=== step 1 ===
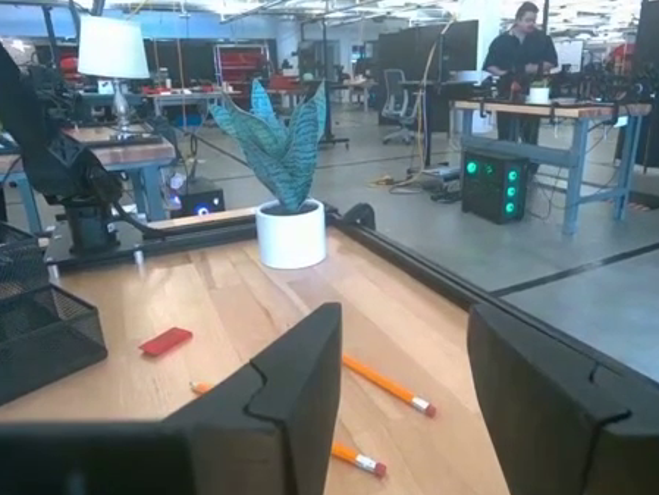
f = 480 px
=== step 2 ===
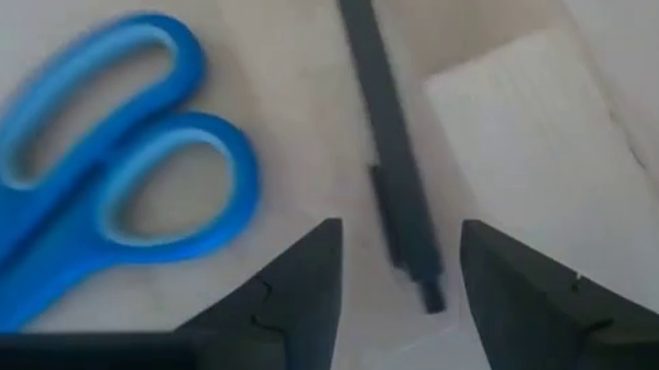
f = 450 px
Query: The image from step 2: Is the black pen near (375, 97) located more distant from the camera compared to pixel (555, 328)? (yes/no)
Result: Yes
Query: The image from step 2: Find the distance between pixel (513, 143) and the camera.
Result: About 13 cm
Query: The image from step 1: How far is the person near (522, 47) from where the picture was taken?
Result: About 366 cm
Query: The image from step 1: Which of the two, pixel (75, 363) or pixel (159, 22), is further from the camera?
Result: Pixel (159, 22)
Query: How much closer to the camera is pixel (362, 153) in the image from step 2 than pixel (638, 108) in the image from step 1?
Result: 295 cm
